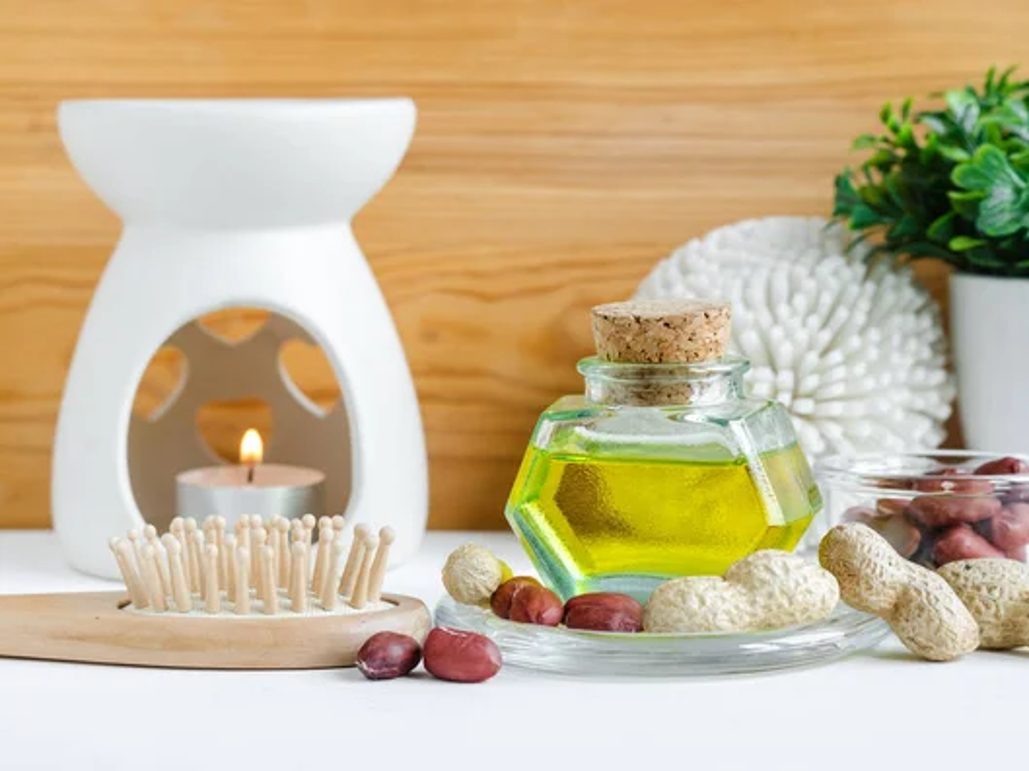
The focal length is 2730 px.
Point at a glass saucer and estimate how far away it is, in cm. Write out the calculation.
Location: (668, 647)
Edge pixels: (438, 624), (874, 643)
Span in the image = sqrt((874 - 438)^2 + (643 - 624)^2) = 436 px
True span: about 9.7 cm
Depth = focal length * true span / span in the image = 2730 * 9.7 / 436 = 60.7 cm
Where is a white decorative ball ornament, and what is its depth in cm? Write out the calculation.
Location: (823, 331)
Edge pixels: (699, 238), (944, 421)
Span in the image = sqrt((944 - 699)^2 + (421 - 238)^2) = 306 px
True span: about 8.3 cm
Depth = focal length * true span / span in the image = 2730 * 8.3 / 306 = 74.0 cm
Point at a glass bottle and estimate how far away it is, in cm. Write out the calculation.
Location: (658, 458)
Edge pixels: (549, 583), (747, 361)
Span in the image = sqrt((747 - 549)^2 + (583 - 361)^2) = 297 px
True span: about 7.1 cm
Depth = focal length * true span / span in the image = 2730 * 7.1 / 297 = 65.3 cm
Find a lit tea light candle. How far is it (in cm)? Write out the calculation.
Location: (249, 487)
Edge pixels: (177, 489), (323, 485)
Span in the image = sqrt((323 - 177)^2 + (489 - 485)^2) = 146 px
True span: about 3.9 cm
Depth = focal length * true span / span in the image = 2730 * 3.9 / 146 = 72.9 cm
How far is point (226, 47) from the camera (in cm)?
78.0
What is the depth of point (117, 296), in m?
0.71
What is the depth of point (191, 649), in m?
0.61
